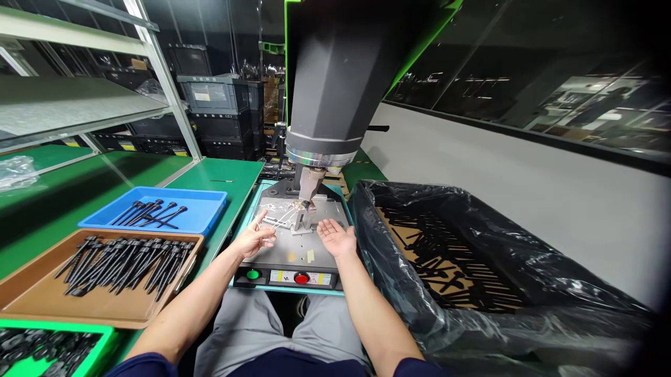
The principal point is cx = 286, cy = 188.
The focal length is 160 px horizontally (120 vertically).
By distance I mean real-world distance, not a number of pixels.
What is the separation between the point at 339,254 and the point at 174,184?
826 millimetres

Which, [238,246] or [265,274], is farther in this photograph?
[265,274]

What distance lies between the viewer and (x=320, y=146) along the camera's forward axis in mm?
271

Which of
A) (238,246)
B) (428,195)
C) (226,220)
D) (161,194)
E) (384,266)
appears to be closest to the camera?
(238,246)

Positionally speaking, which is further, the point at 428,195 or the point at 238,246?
the point at 428,195

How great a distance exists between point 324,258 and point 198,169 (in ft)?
3.018

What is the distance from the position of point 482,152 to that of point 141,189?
3.003 meters

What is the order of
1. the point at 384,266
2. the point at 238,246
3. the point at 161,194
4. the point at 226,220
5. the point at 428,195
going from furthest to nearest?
the point at 428,195 → the point at 161,194 → the point at 226,220 → the point at 384,266 → the point at 238,246

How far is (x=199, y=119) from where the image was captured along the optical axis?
130.8cm

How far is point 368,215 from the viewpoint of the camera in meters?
0.605

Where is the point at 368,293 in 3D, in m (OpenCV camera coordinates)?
(0.183, 0.310, 0.364)

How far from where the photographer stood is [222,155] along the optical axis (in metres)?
1.563

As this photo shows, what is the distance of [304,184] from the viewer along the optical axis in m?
0.410

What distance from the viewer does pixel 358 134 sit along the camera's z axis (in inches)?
10.65

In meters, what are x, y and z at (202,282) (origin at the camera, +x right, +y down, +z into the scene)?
(-0.170, 0.253, 0.332)

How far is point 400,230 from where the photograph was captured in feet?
2.509

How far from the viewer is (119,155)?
108.3 cm

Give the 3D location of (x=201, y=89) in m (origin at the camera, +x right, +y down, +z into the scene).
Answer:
(-0.583, -0.910, 1.131)

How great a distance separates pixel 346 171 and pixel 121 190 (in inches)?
112.98

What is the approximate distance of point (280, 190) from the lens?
0.806m

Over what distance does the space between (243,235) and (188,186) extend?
21.97 inches

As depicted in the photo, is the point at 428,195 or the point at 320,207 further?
the point at 428,195

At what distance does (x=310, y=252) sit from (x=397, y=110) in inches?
90.77
